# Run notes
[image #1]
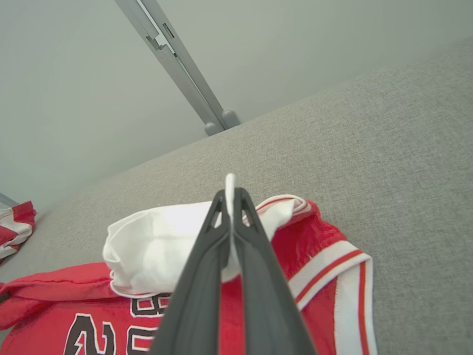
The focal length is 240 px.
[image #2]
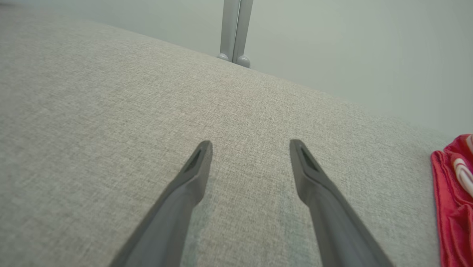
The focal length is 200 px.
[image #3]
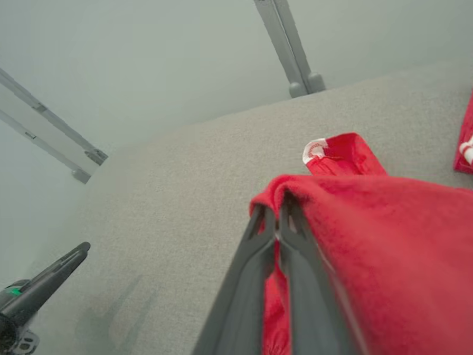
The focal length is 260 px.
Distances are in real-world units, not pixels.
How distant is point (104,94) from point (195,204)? about 76.2 cm
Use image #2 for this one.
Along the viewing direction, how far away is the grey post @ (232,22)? about 49.2 cm
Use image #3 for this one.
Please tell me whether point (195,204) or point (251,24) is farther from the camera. point (251,24)
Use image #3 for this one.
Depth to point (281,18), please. about 62.2 cm
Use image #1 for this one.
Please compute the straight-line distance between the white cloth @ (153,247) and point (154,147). about 67.9 cm
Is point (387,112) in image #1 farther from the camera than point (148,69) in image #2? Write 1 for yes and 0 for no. 1
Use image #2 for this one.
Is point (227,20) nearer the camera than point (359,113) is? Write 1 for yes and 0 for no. 0
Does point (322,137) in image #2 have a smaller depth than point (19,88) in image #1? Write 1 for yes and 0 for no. 1
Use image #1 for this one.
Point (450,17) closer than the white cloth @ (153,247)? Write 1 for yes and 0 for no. 0
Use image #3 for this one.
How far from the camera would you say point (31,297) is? about 25.6 cm
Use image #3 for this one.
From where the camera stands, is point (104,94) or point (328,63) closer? point (328,63)
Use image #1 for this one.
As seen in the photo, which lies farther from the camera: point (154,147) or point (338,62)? point (154,147)
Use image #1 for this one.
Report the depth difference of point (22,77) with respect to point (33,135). about -13.2 cm
